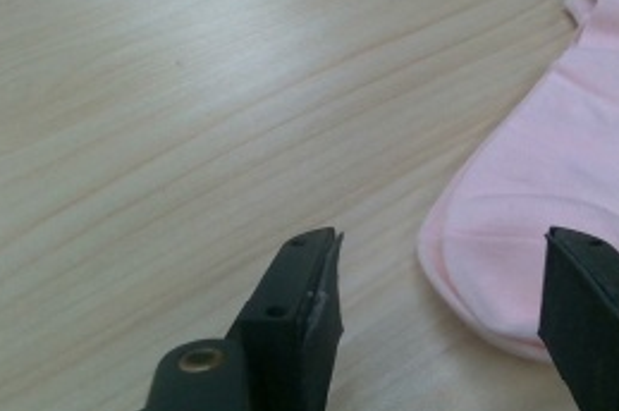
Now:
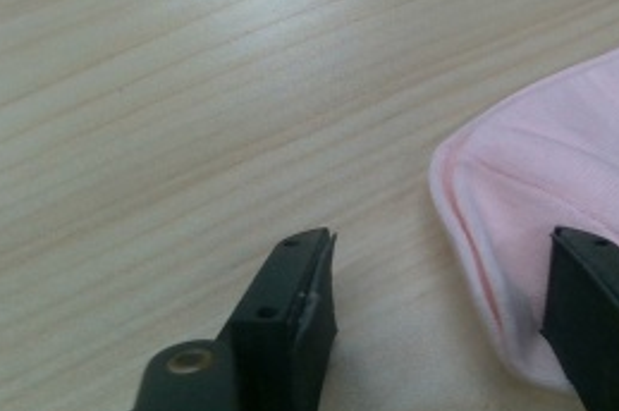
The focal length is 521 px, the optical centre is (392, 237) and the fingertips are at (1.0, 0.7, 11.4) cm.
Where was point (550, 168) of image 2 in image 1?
[517, 217]
